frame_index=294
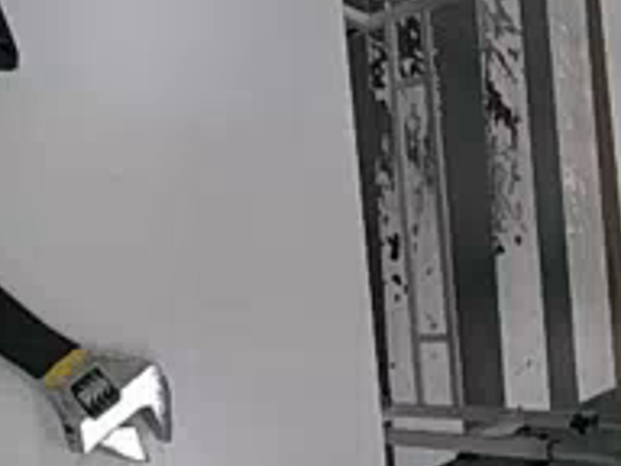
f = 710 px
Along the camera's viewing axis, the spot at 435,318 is 2.1 m out.
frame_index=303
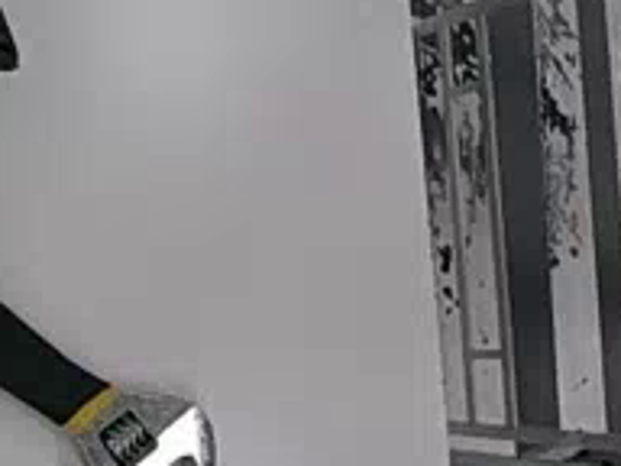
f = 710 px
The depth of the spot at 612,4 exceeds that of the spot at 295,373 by 2.8 m.
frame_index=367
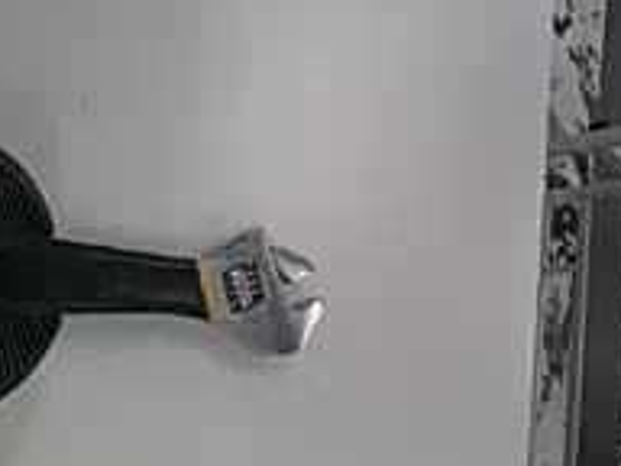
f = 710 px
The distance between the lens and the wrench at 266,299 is 0.3 m.
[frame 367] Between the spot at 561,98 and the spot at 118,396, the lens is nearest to the spot at 118,396.
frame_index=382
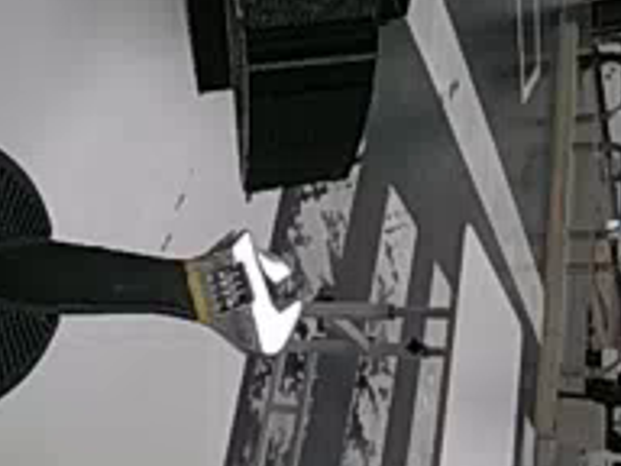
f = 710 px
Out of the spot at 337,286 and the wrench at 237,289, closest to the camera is the wrench at 237,289.
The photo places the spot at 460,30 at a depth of 4.5 m.
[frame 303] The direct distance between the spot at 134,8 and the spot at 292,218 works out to 0.1 m.
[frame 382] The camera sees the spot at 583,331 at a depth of 7.6 m.
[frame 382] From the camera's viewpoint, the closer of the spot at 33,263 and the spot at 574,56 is the spot at 33,263.
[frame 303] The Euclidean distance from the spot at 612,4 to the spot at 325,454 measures 3.2 m.
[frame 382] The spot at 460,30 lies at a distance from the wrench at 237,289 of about 4.6 m.
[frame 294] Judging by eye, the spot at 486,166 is 2.5 m from the camera.
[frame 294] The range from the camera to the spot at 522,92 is 2.8 m.
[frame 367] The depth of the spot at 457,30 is 0.4 m.
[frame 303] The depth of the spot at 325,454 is 0.3 m.
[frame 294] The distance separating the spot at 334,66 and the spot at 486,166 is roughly 2.1 m.
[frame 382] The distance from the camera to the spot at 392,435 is 3.1 m.
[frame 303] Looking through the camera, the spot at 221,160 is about 0.3 m away.
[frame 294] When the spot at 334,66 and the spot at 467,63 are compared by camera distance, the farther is the spot at 467,63.
